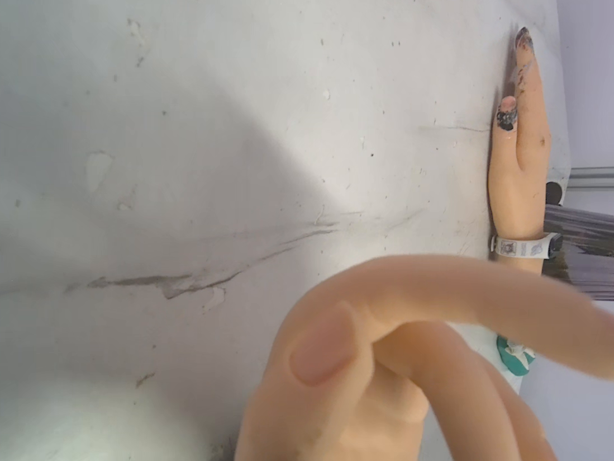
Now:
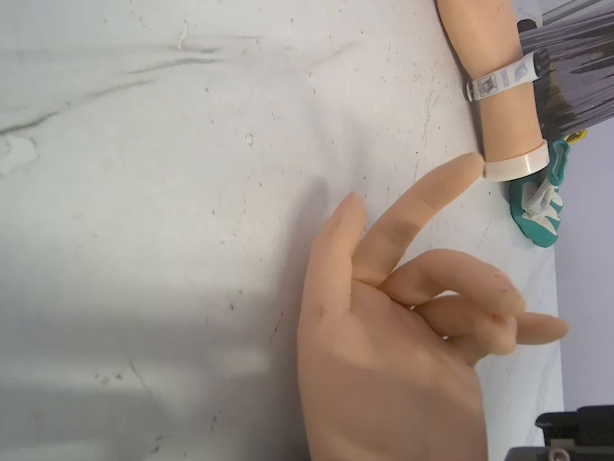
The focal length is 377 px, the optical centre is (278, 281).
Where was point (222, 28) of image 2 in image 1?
[342, 207]
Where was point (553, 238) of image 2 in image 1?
[525, 371]
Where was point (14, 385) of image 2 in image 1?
[171, 444]
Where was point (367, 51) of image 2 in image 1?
[428, 215]
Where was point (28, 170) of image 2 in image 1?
[217, 309]
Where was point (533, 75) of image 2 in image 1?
[546, 255]
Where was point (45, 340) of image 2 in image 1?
[193, 418]
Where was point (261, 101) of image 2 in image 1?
[350, 258]
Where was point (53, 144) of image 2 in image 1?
[233, 292]
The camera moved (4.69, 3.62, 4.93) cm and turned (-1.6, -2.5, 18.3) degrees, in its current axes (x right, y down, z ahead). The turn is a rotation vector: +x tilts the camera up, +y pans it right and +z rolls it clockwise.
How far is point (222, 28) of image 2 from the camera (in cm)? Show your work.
Match in image 1: (342, 207)
Lens distortion: small, but non-square pixels can throw off triangulation
Estimated depth ~ 13.5 cm
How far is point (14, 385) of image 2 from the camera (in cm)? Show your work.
Match in image 1: (171, 444)
Lens distortion: small, but non-square pixels can throw off triangulation
Estimated depth ~ 8.6 cm
